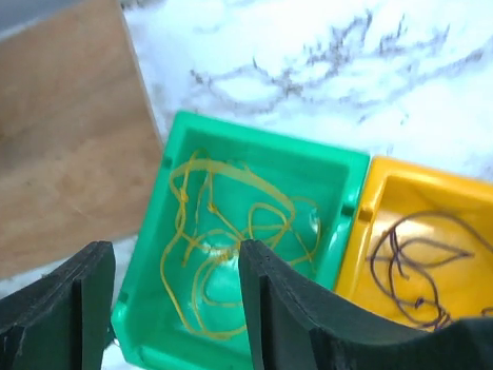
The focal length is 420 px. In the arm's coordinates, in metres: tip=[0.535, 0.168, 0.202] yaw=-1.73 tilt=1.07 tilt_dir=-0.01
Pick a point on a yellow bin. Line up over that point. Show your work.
Yellow bin: at (436, 254)
Spot straight below the gripper: (247, 261)
Error right in the picture ≈ 0.131 m
Error up in the picture ≈ 0.003 m
Picture right, in the arm's axes = (cos(yaw), sin(yaw)) = (cos(-1.73), sin(-1.73)) = (-0.159, -0.987)
Picture up, in the arm's axes = (-sin(yaw), cos(yaw)) = (0.987, -0.159)
Move = error right · picture right + error up · picture up = 0.131 · (-0.159, -0.987) + 0.003 · (0.987, -0.159) = (-0.018, -0.130) m
Goal = tip + move = (0.535, 0.168) + (-0.018, -0.130) = (0.517, 0.038) m
Length of the move = √((-0.018)² + (-0.130)²) = 0.131 m
Lined up already (within 0.02 m)? 0.131 ≥ 0.02, so no
